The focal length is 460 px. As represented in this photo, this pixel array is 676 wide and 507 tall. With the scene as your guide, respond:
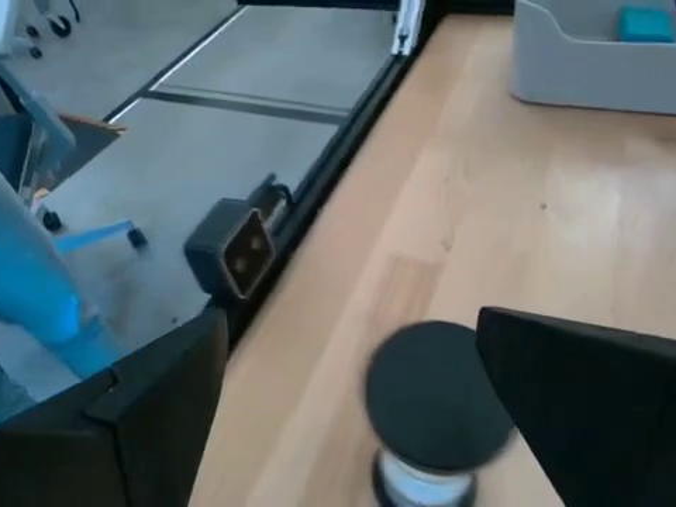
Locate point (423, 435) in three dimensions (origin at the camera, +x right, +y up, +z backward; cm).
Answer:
(2.4, -5.1, -13.0)

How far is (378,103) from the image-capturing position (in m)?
0.419

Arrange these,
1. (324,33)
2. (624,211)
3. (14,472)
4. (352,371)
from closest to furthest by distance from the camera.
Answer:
(14,472)
(352,371)
(624,211)
(324,33)

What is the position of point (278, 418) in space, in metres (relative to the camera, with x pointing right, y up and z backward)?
(-0.032, -0.086, -0.238)

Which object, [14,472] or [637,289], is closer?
[14,472]

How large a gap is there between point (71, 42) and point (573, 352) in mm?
3411

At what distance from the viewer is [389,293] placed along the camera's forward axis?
28.3 centimetres

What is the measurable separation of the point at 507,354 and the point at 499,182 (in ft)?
0.873

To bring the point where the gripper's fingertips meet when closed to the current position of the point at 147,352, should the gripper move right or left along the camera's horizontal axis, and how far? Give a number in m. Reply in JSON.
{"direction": "left", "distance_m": 0.038}

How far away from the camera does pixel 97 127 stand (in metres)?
1.954

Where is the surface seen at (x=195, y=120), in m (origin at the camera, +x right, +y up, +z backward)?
(-0.630, 0.585, -1.971)

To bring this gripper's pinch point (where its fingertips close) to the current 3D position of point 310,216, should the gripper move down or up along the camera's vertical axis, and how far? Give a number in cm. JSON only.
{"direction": "up", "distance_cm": 4.5}

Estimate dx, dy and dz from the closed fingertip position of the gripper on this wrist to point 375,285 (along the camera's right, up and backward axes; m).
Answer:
(0.018, -0.002, -0.178)

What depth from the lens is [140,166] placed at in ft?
5.869

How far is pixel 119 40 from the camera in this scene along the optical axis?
8.702 feet

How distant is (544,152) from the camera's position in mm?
355

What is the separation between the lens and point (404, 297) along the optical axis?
27.9 centimetres

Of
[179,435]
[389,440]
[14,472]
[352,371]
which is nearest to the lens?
[14,472]

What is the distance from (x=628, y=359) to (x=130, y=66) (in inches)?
110.23

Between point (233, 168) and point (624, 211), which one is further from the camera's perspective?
point (233, 168)

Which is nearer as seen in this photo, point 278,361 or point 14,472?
point 14,472

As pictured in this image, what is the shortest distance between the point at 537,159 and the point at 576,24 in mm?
197

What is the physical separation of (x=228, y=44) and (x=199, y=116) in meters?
0.702

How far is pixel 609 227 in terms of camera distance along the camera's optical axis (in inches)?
11.78

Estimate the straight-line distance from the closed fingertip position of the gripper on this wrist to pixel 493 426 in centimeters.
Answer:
5.3

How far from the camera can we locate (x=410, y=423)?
0.437 feet

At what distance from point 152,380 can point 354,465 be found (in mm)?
175
